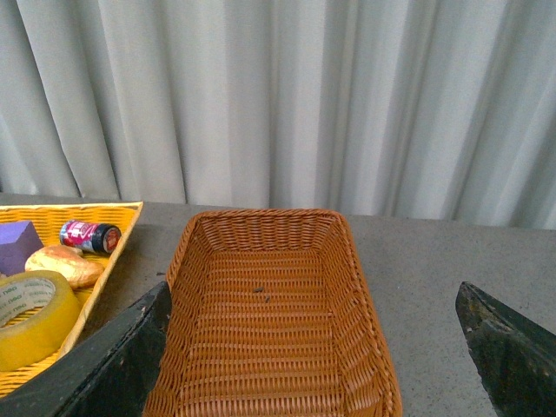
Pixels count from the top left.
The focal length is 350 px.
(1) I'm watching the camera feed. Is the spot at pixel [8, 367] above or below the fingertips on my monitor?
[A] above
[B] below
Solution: [B] below
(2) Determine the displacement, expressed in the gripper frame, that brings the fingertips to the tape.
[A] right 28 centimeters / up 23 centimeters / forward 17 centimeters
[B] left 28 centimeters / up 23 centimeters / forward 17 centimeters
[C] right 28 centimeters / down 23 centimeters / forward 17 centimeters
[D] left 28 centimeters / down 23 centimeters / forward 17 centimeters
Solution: [D] left 28 centimeters / down 23 centimeters / forward 17 centimeters
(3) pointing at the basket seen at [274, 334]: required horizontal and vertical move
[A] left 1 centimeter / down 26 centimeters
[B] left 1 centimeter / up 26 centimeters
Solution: [A] left 1 centimeter / down 26 centimeters
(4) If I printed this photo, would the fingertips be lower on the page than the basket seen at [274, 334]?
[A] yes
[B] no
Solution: [B] no
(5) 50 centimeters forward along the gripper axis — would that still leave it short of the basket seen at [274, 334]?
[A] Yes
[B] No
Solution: [B] No
